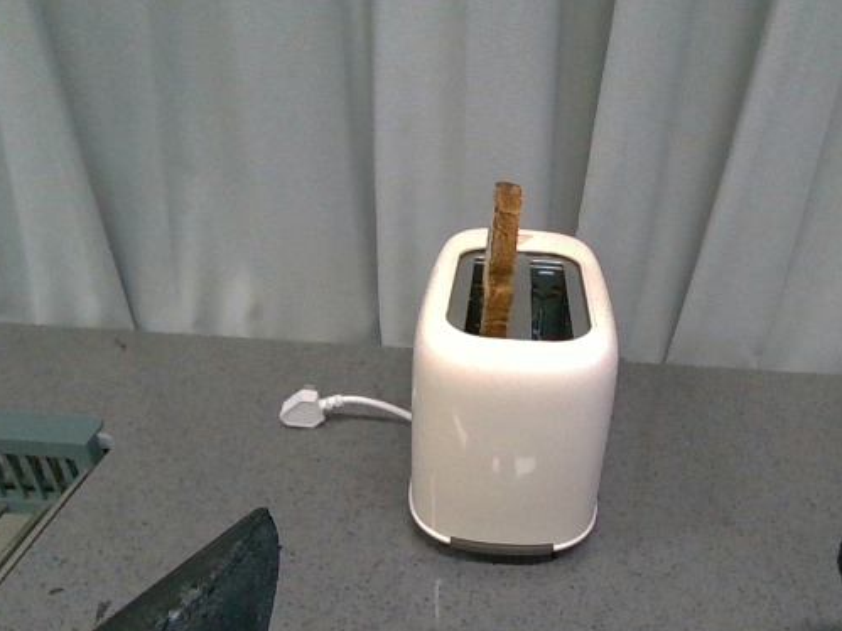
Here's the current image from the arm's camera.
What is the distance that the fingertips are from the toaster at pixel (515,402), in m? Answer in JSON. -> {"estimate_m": 0.294}
